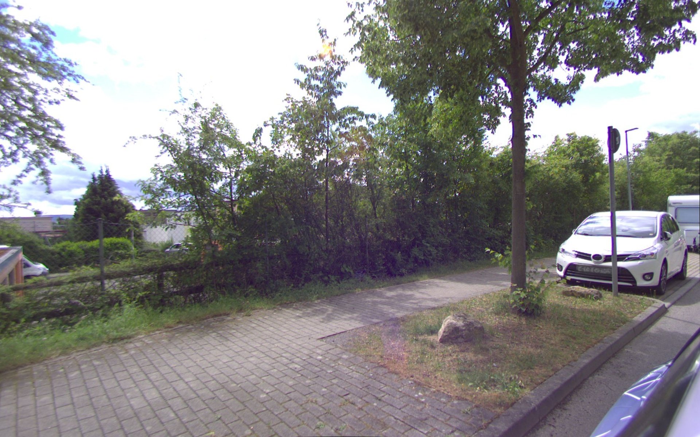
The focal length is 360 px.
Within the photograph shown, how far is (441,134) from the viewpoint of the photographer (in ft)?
24.8

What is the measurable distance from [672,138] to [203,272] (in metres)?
38.8

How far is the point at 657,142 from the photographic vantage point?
3119 centimetres

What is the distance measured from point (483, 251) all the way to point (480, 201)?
169 centimetres

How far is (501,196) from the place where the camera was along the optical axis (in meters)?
12.8

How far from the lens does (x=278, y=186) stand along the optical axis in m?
7.37

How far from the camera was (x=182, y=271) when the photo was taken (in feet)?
20.7

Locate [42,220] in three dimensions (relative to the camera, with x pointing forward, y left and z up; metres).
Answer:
(34.05, 28.49, -0.58)

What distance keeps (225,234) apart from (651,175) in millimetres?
25853

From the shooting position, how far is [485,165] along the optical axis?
1145 cm

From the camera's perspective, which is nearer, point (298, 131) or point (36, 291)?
point (36, 291)

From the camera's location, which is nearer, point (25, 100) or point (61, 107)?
point (25, 100)

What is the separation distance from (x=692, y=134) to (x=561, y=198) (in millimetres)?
23709

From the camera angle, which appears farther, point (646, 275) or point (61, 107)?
point (646, 275)

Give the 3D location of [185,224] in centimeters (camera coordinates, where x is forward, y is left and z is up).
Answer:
(639, 283, -18)

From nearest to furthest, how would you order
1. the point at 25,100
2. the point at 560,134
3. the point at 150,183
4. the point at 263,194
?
1. the point at 25,100
2. the point at 150,183
3. the point at 263,194
4. the point at 560,134

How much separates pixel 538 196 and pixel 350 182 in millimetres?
9892

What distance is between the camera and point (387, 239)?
32.3 feet

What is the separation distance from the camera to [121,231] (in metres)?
34.5

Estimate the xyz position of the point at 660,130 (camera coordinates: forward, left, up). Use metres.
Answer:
(32.46, -28.29, 7.22)

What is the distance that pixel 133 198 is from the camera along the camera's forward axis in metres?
6.41

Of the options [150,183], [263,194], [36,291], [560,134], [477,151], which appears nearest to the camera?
[36,291]

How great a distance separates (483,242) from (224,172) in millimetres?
9951
